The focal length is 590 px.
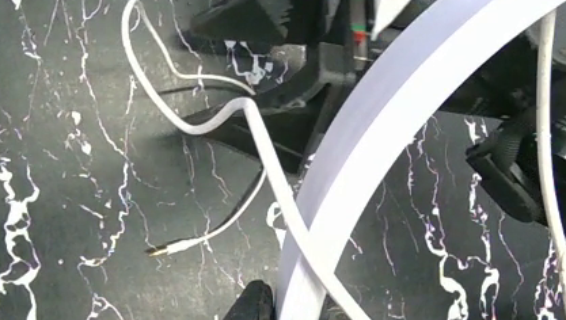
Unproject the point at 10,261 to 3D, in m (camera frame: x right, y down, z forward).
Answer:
(-0.187, 0.070, 0.402)

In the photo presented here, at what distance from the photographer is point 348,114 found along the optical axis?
0.362 ft

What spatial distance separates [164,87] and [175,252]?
12.2 centimetres

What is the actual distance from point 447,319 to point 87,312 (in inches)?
12.30

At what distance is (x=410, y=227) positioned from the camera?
50.8 cm

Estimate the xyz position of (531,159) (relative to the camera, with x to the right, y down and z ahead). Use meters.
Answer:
(0.144, 0.000, 0.337)

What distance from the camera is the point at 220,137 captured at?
372mm

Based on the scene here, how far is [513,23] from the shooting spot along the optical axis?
98 mm

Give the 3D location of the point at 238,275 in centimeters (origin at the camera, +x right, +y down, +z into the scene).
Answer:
(-3.5, 9.1, 45.6)

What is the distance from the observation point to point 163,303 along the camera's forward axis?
43.7 cm

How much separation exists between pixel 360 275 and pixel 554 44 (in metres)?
0.274

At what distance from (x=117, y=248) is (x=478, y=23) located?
1.220 ft

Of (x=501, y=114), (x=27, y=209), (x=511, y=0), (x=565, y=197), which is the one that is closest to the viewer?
(x=511, y=0)

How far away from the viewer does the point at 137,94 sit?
0.431 m

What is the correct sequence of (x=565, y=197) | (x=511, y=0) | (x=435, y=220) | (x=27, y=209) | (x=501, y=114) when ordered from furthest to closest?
(x=435, y=220)
(x=27, y=209)
(x=501, y=114)
(x=565, y=197)
(x=511, y=0)

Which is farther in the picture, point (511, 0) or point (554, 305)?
point (554, 305)

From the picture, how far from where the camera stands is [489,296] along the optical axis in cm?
53.8

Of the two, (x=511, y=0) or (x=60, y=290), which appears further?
(x=60, y=290)

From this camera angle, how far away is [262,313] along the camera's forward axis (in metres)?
0.113

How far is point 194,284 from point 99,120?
0.139m

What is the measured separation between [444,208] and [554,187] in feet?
0.630

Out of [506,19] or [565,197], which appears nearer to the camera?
[506,19]

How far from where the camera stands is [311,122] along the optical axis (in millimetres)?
338
